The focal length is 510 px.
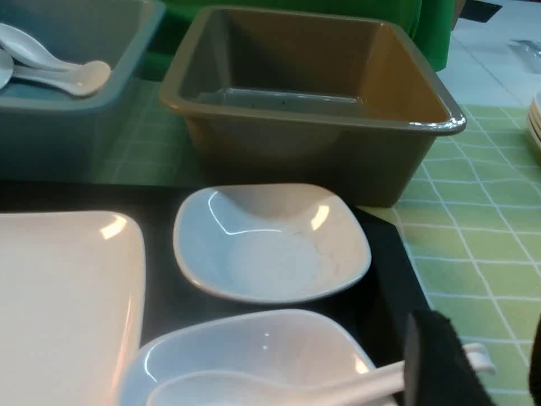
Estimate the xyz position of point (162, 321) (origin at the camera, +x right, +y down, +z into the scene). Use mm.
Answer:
(-61, 67, 292)

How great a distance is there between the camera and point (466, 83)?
0.692 m

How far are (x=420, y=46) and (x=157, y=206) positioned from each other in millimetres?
439

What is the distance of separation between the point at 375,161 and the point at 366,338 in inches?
5.62

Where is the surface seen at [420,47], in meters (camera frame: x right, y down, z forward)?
(0.192, -0.201, 0.651)

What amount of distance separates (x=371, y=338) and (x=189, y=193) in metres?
0.176

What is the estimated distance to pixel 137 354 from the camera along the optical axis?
25.6 centimetres

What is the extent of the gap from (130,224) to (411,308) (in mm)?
186

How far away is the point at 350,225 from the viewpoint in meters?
0.349

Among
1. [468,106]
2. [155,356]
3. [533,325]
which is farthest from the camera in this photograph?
[468,106]

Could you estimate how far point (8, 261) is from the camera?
0.335m

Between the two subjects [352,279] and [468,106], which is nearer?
[352,279]

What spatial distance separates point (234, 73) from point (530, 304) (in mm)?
411

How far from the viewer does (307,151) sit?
380 mm

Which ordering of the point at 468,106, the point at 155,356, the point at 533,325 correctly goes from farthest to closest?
the point at 468,106
the point at 533,325
the point at 155,356

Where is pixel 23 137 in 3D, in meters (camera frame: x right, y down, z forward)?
(-0.171, -0.045, 0.371)

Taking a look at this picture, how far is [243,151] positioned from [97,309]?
0.494ft

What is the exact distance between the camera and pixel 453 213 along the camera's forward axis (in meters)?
0.427

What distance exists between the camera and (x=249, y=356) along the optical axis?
0.269 m

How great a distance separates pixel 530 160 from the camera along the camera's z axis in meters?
0.513

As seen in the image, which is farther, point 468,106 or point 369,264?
point 468,106

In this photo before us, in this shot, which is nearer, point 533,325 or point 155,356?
point 155,356

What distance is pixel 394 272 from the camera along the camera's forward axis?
31.4 centimetres
